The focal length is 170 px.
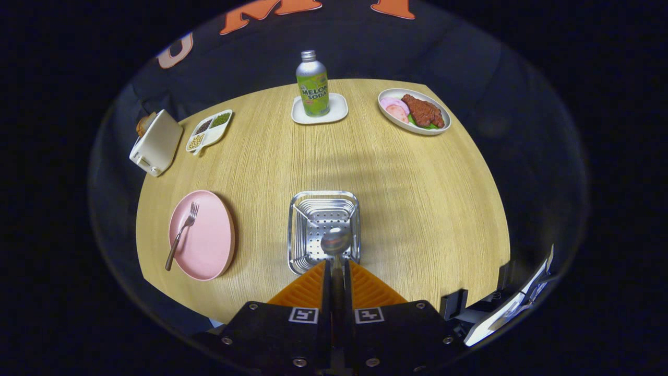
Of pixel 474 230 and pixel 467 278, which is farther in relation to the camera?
pixel 474 230

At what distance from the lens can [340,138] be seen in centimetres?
34.0

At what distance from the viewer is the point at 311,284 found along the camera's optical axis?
102 millimetres

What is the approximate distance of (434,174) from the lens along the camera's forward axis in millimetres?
298

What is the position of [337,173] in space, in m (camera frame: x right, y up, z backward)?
(-0.001, 0.045, -0.307)

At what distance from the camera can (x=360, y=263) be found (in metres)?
0.24

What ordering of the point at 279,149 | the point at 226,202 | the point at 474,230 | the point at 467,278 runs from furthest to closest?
the point at 279,149
the point at 226,202
the point at 474,230
the point at 467,278

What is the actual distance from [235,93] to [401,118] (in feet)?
2.28

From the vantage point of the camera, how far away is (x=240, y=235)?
0.872 ft

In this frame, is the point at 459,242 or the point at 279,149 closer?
the point at 459,242

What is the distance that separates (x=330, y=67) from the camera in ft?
1.53

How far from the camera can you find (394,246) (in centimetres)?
24.9

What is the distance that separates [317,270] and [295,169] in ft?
0.77

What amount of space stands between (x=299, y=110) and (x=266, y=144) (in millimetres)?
138

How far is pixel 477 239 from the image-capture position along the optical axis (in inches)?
9.42

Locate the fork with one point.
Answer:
[181, 235]

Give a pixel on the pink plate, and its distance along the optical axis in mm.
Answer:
[206, 250], 246 mm

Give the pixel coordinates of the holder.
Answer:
[323, 230]

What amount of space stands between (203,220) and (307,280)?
0.30 meters

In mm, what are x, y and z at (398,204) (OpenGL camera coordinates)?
(103, -19, -277)
